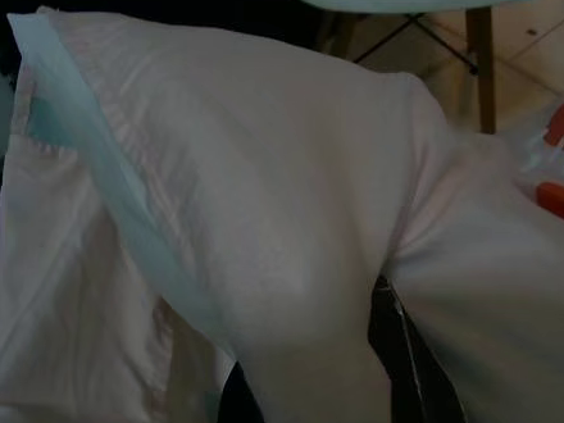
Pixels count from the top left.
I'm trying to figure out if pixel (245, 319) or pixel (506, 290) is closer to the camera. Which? Pixel (245, 319).
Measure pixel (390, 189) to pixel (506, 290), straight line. 0.028 meters.
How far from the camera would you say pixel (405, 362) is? 0.069 meters.
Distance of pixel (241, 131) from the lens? 0.084 meters.
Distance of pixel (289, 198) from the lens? 0.073 meters.
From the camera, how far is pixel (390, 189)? 0.099 meters.
